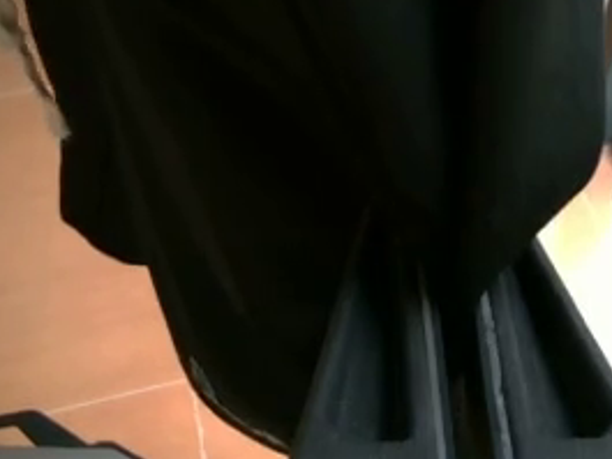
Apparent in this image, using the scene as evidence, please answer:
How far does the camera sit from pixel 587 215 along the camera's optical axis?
1.478m

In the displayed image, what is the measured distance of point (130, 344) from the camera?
1354 mm

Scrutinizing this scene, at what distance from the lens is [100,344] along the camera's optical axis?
4.450ft

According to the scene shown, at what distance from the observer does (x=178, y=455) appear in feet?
4.033

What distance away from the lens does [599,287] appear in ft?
4.519

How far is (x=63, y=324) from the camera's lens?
138.6 cm

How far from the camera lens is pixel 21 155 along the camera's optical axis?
1645mm

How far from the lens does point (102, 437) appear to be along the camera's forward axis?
4.100ft

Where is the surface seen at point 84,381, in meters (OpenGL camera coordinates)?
(-0.377, -0.262, -1.314)

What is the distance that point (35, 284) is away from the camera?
1.439 m
